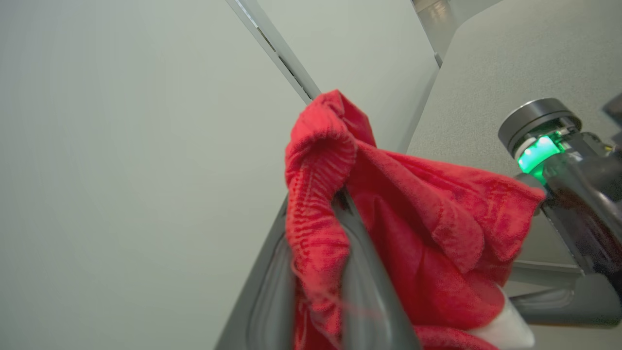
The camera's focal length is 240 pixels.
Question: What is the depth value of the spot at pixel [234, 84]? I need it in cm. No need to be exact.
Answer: 58 centimeters

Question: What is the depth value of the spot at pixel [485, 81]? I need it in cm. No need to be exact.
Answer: 63 centimeters

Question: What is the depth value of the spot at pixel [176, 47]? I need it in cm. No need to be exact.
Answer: 49 centimeters

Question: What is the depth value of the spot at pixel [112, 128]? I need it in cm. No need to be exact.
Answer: 41 centimeters

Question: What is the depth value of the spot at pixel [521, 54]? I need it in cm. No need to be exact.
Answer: 61 centimeters

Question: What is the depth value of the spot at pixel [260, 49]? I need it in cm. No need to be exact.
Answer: 64 centimeters

